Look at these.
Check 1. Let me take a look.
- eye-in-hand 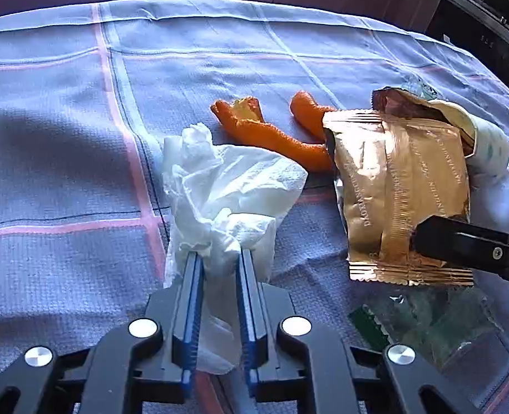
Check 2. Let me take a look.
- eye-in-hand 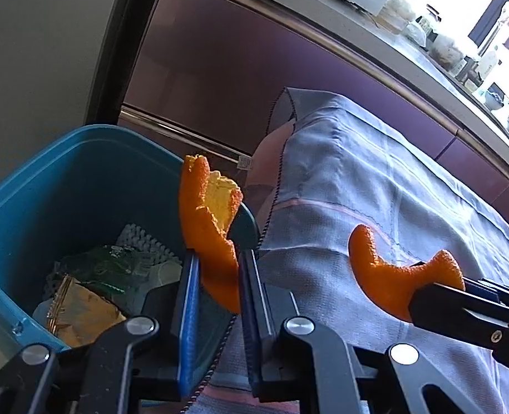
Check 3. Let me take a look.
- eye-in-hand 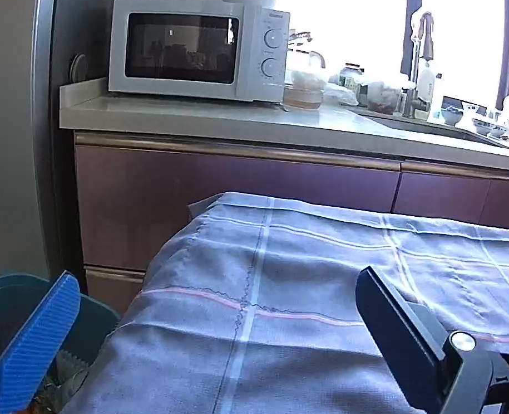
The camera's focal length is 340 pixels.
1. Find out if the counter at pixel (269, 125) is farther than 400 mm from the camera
Yes.
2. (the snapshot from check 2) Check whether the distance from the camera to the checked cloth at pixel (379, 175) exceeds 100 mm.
Yes.
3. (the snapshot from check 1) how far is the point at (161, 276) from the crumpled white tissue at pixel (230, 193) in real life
44 mm.
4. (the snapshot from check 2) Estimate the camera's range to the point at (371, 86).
623 mm.
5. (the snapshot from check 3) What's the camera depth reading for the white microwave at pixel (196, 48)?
752 mm.
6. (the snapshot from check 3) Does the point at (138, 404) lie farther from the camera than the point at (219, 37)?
No.
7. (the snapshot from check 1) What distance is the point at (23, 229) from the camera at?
123 mm.
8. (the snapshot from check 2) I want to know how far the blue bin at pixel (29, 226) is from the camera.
246 mm.
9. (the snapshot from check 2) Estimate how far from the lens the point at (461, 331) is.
112 mm.
